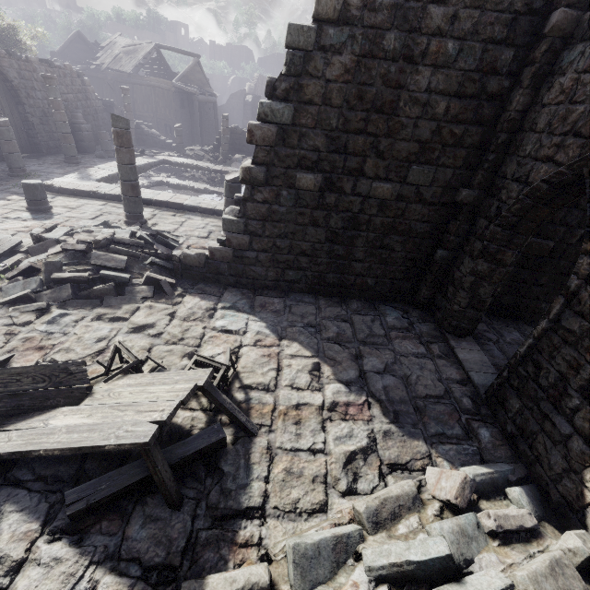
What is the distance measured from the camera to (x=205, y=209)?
40.5 ft

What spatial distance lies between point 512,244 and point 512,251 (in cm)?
15

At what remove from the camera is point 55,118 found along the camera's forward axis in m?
15.0

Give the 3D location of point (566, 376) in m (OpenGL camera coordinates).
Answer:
(3.87, -1.16, -4.21)

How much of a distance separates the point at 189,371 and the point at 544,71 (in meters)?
7.89

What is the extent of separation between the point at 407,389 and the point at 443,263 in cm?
337

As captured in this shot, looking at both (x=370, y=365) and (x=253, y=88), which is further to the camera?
(x=253, y=88)

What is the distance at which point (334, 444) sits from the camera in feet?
15.2

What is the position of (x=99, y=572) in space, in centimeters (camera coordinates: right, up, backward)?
(-205, -291, -309)

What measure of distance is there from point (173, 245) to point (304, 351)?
18.1 ft

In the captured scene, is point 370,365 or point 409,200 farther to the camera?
point 409,200

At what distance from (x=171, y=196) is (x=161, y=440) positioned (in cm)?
1105

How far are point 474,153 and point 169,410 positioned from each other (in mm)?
7407

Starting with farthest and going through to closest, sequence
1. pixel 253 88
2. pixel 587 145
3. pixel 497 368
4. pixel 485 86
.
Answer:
1. pixel 253 88
2. pixel 497 368
3. pixel 485 86
4. pixel 587 145

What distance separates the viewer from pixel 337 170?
6582mm

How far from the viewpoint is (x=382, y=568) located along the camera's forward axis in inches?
118

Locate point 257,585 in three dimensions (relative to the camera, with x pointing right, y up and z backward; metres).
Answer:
(-0.37, -2.88, -2.92)

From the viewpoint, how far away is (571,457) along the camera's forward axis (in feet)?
13.1

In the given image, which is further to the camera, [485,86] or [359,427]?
[485,86]

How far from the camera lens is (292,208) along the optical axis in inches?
278

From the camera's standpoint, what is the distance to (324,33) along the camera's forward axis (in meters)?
5.35

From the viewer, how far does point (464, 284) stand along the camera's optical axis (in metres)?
6.59

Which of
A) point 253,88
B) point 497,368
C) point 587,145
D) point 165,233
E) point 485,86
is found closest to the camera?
point 587,145
